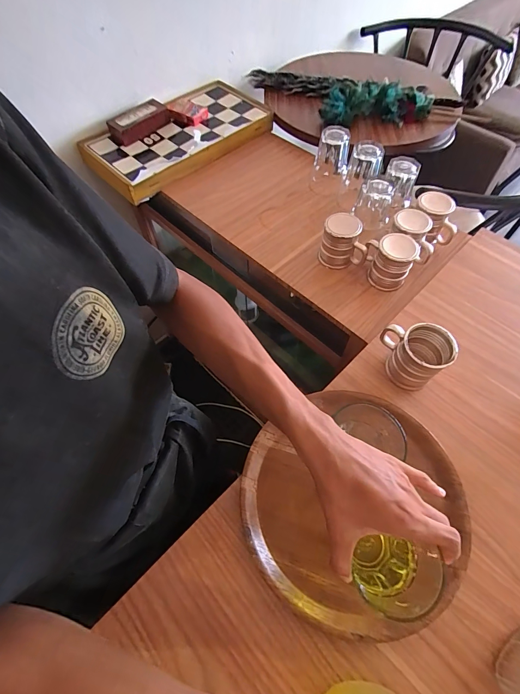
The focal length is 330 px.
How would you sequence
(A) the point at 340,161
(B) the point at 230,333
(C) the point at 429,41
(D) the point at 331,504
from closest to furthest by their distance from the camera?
(D) the point at 331,504 < (B) the point at 230,333 < (A) the point at 340,161 < (C) the point at 429,41

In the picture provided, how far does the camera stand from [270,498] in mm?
452

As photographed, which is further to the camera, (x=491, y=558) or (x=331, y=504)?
(x=491, y=558)

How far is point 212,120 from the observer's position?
944mm

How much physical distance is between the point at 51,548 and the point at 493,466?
0.555 metres

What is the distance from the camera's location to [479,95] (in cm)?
189.8

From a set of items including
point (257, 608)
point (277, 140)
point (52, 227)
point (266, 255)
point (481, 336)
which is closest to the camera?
point (52, 227)

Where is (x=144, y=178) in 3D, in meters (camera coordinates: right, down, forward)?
(-0.289, -0.421, 0.819)

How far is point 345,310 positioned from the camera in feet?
2.124

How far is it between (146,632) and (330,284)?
2.051ft

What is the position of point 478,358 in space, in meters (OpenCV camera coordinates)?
(0.373, 0.020, 0.558)

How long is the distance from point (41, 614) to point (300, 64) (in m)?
1.521

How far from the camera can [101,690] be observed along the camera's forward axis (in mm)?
258

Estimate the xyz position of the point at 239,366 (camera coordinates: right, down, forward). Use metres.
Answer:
(-0.022, 0.021, 0.341)

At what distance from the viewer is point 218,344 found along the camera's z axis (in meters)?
0.350

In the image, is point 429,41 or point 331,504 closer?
point 331,504

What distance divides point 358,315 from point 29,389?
548 millimetres

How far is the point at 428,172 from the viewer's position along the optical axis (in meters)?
1.570

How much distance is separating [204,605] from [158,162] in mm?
928

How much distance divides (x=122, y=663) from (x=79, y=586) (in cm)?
15.3

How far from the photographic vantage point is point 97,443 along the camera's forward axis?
308 millimetres

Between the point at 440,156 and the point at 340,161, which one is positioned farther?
the point at 440,156

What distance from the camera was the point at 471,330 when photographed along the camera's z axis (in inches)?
23.12
